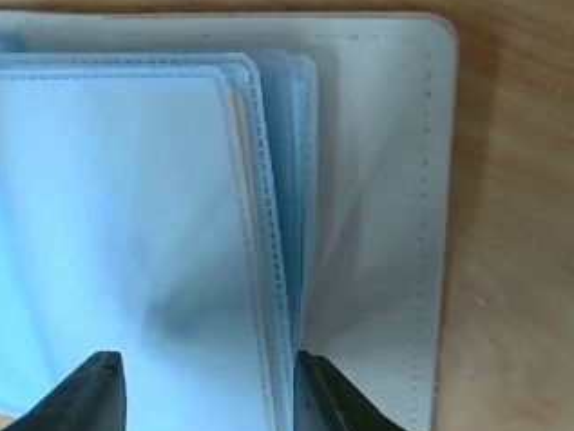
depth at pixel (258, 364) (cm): 15.6
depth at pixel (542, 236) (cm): 13.7
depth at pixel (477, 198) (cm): 13.6
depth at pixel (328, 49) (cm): 12.8
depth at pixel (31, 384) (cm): 18.3
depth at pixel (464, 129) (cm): 13.1
